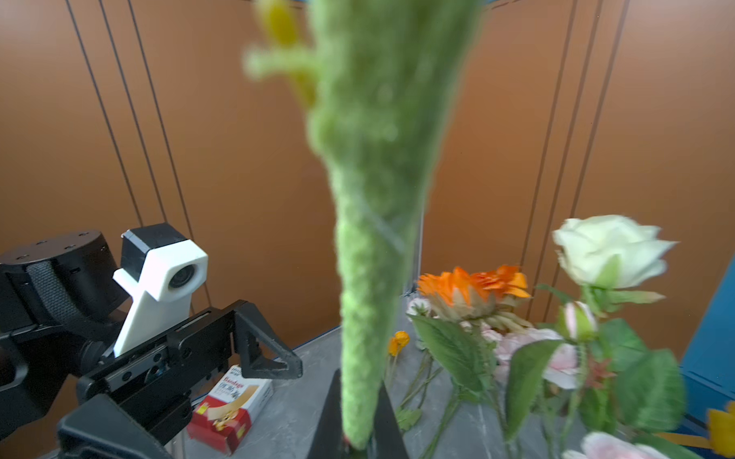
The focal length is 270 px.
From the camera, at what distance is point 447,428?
553 millimetres

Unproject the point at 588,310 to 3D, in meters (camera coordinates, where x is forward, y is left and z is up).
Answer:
(0.236, -0.184, -0.063)

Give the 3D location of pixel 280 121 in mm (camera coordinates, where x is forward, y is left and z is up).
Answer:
(613, 201, 232)

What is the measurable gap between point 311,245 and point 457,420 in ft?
1.63

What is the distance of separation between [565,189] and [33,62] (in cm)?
93.8

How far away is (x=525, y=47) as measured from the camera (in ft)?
1.86

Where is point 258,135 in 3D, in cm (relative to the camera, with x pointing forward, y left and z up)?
(59.4, 24.4, 19.7)

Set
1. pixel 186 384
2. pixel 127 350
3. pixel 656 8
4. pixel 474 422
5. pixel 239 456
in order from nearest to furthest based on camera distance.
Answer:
pixel 127 350
pixel 186 384
pixel 656 8
pixel 239 456
pixel 474 422

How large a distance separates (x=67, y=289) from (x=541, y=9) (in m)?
0.79

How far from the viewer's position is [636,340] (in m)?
0.23

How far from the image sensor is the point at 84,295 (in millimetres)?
203

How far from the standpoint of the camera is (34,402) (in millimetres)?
198

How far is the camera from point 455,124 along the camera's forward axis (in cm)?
73.8

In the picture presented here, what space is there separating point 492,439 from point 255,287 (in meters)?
0.59

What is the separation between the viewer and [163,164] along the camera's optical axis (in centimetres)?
50.9

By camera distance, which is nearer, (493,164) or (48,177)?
(48,177)

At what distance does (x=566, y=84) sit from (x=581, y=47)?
5.6cm

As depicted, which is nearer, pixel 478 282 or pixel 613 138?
pixel 478 282

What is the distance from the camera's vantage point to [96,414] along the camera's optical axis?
0.15 metres

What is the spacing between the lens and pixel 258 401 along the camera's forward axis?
0.57 metres

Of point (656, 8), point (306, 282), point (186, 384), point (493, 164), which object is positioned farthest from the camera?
point (306, 282)

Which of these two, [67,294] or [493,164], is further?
[493,164]

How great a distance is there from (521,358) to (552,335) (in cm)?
4.4
